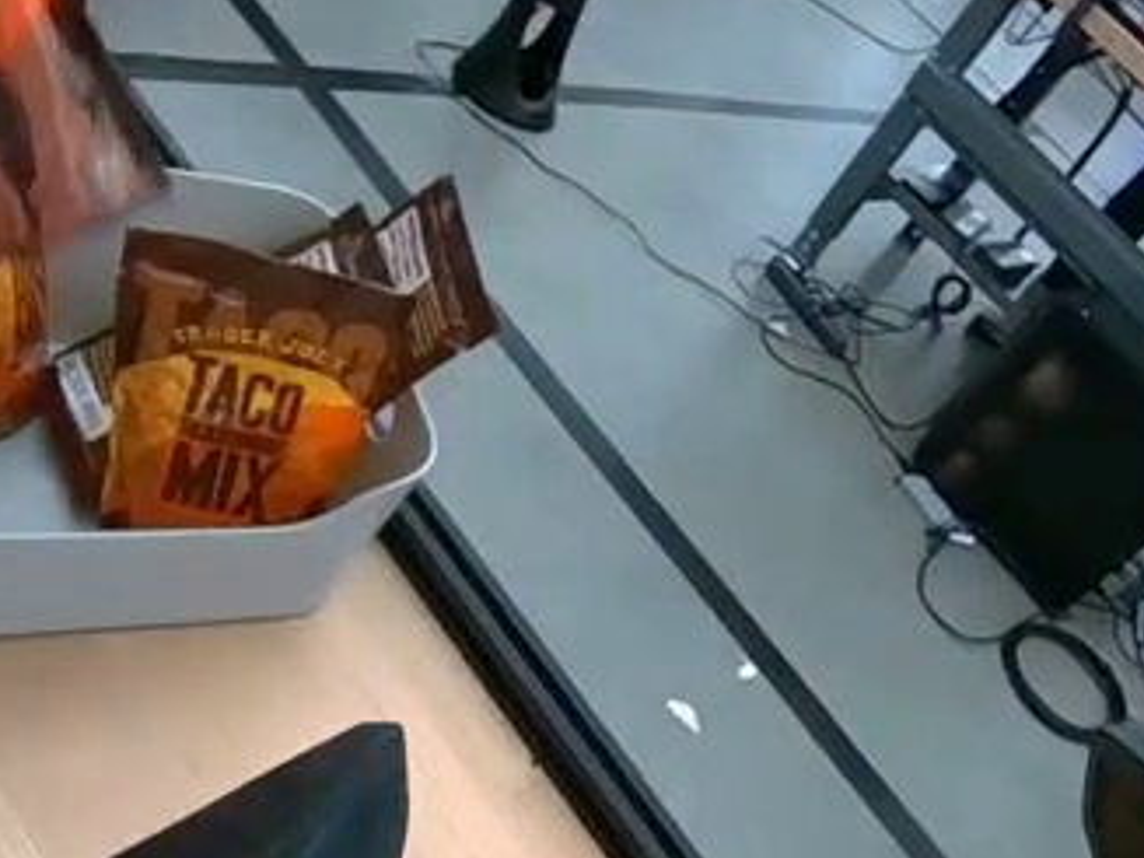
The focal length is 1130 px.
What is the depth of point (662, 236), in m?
2.493
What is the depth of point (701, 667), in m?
1.728
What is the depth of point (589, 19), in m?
3.059
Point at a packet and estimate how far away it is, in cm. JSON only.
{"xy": [257, 341], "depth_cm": 32.6}
